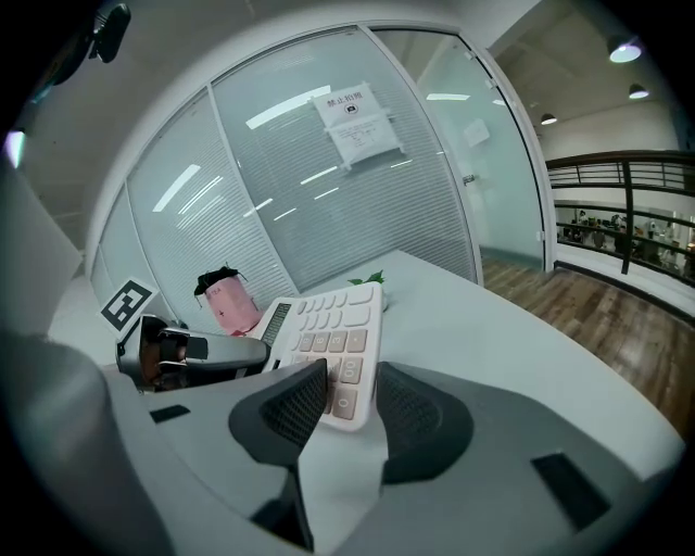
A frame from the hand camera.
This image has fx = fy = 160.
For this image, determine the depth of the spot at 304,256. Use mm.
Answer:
899 mm
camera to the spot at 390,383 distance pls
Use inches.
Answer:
3.5 in
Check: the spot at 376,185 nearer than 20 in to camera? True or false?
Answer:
false
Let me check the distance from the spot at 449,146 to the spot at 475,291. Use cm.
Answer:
99.5 cm
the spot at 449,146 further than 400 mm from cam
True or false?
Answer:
true
